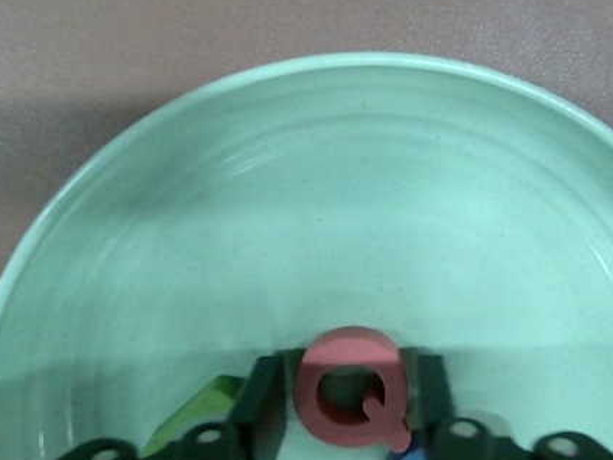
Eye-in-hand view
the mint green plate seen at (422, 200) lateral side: right
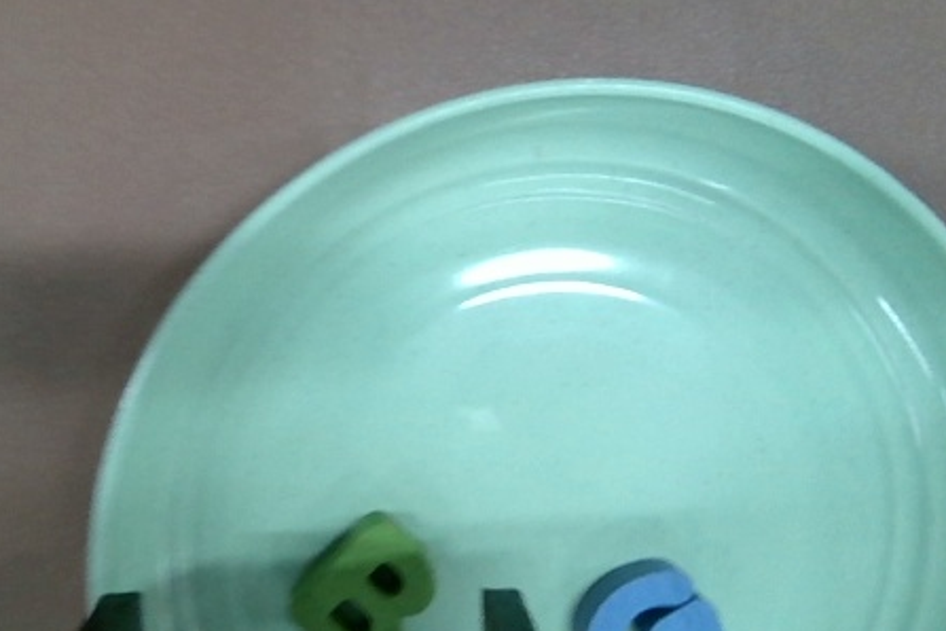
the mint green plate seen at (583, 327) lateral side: right
